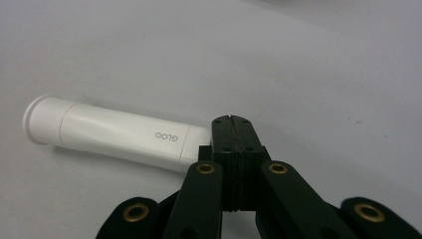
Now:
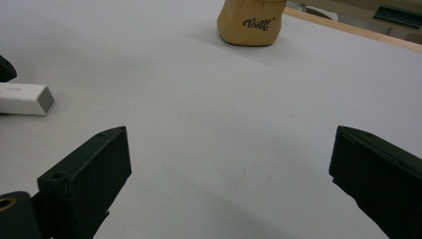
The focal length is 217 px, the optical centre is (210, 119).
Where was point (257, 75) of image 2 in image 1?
[301, 46]
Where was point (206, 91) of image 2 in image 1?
[218, 82]
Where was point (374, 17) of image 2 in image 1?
out of view
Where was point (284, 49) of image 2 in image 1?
out of view
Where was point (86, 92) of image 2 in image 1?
[38, 94]
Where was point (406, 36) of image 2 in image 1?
out of view
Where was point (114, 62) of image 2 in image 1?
[82, 37]
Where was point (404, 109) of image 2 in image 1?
out of view
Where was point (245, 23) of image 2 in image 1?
out of view
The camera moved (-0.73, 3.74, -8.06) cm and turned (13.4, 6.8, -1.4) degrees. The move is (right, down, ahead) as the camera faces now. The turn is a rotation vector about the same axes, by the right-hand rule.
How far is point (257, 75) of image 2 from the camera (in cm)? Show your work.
In image 1: (301, 46)
Lens distortion: small
Corrected for the turn = (301, 46) rotated by (-13.4, -6.8, 1.4) degrees = (270, 103)
Disparity in y = 103 - 75 = 28 px
Pixels from centre = 103 - 119 = -16 px
Depth = (focal length * move down - pixels from centre * move ahead) / disparity = (217 * 3.74 - (-16) * (-8.06)) / 28 = (811.58 - 128.96) / 28 = 682.62 / 28 = 24.4 cm
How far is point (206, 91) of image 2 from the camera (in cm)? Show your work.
In image 1: (218, 82)
Lens distortion: small
Corrected for the turn = (218, 82) rotated by (-13.4, -6.8, 1.4) degrees = (192, 133)
Disparity in y = 133 - 91 = 42 px
Pixels from centre = 133 - 119 = 14 px
Depth = (focal length * move down - pixels from centre * move ahead) / disparity = (217 * 3.74 - 14 * (-8.06)) / 42 = (811.58 - (-112.84)) / 42 = 924.42 / 42 = 22.0 cm
